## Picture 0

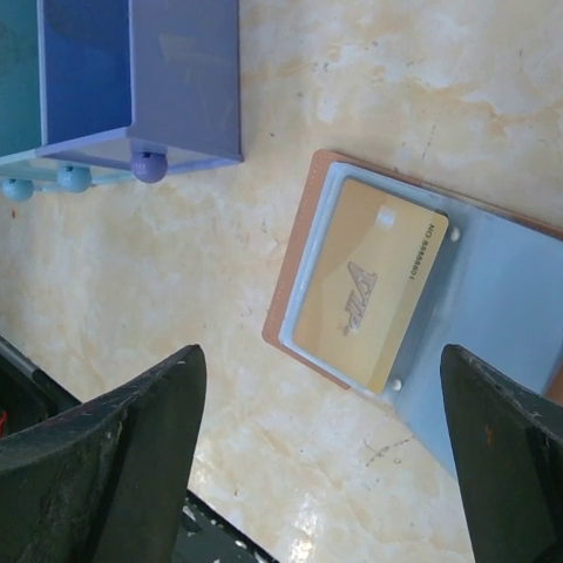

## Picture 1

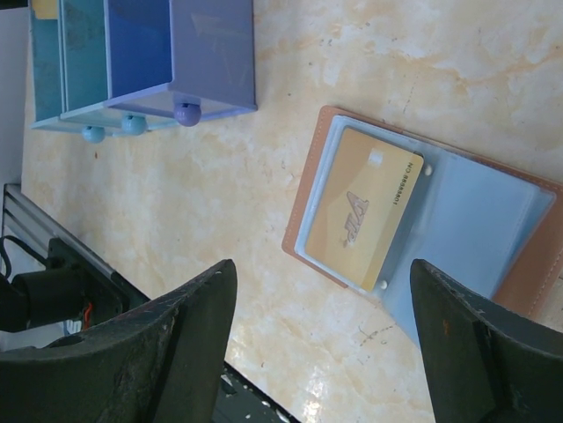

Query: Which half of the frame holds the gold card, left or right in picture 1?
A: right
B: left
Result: A: right
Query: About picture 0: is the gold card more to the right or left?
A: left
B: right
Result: B: right
